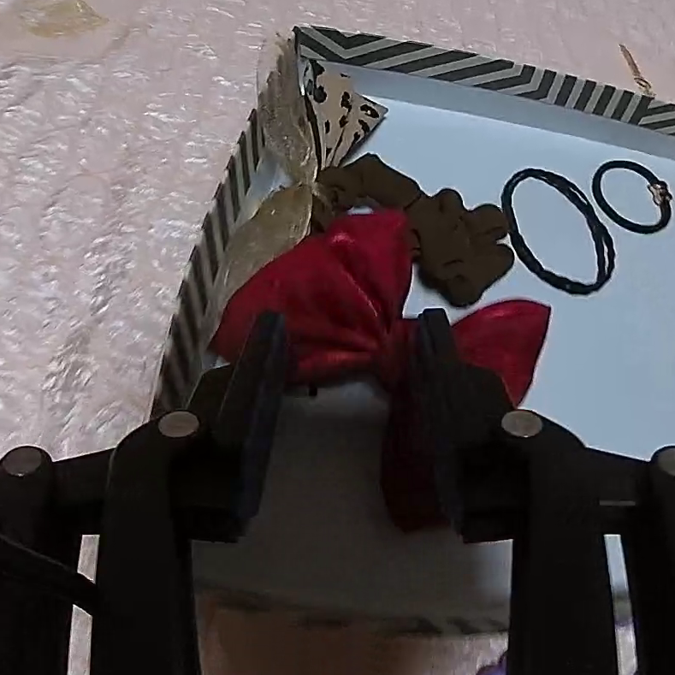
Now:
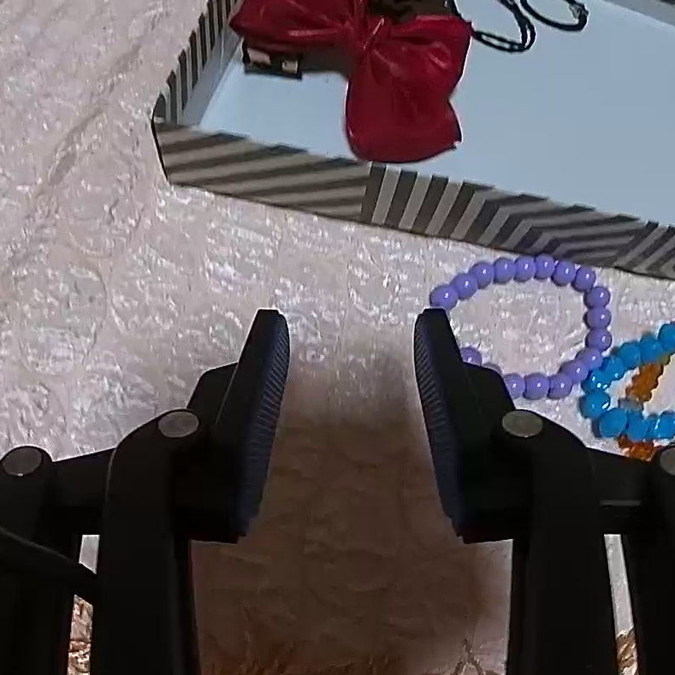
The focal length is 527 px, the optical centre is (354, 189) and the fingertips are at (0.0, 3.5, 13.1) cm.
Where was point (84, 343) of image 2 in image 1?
out of view
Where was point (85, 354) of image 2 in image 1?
out of view
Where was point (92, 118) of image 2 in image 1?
[54, 445]
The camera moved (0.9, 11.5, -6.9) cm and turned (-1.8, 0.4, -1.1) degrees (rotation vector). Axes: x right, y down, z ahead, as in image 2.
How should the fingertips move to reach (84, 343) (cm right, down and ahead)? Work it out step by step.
Match in image 1: out of view, so can't triangulate
Depth ≈ 15.6 cm
Right of the camera ≈ -9.1 cm
Down from the camera ≈ 5.2 cm
From the fingertips = (right, down, depth) - fingertips = (-9.1, 5.2, 15.6) - (0.0, 3.5, 13.1) = (-9.1, 1.7, 2.5) cm
Is that point where the fingertips would close? no
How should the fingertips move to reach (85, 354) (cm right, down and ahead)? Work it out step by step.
Match in image 1: out of view, so can't triangulate
Depth ≈ 15.4 cm
Right of the camera ≈ -9.0 cm
Down from the camera ≈ 5.5 cm
From the fingertips = (right, down, depth) - fingertips = (-9.0, 5.5, 15.4) - (0.0, 3.5, 13.1) = (-9.0, 2.0, 2.3) cm
Is that point where the fingertips would close? no
